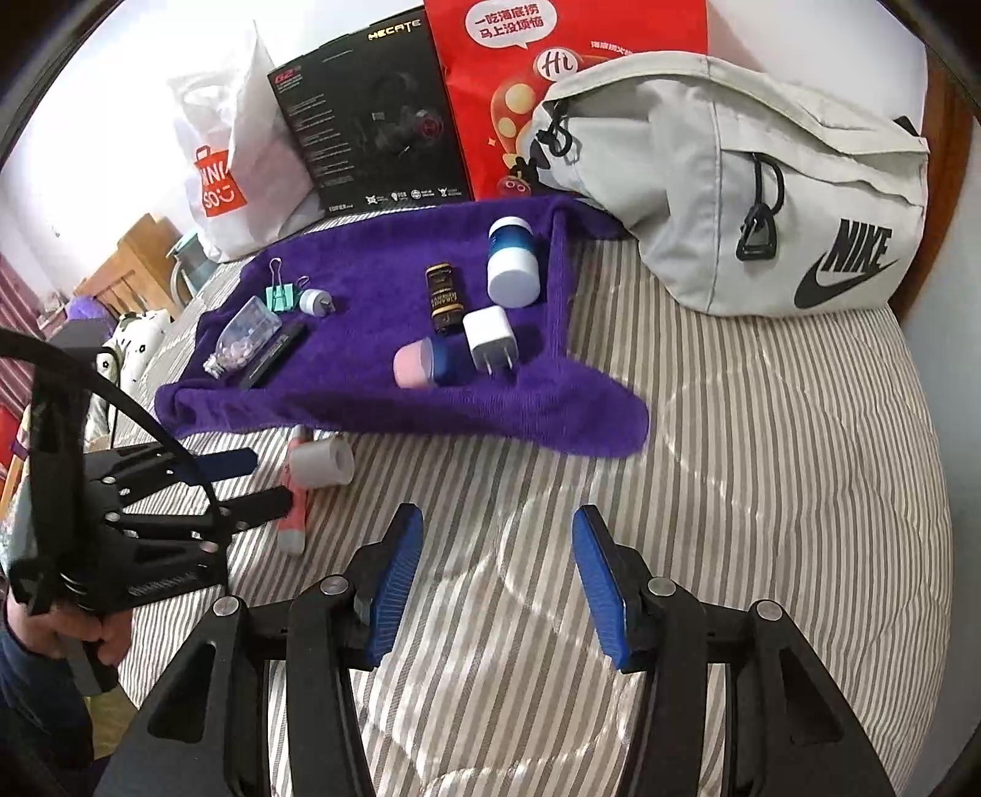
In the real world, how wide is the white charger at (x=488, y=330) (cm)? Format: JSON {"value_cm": 2.6}
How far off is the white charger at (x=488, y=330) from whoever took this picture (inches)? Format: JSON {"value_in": 8.5}
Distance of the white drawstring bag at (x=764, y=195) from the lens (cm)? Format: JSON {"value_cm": 14.4}
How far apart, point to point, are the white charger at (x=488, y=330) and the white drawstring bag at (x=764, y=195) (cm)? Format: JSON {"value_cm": 18.6}
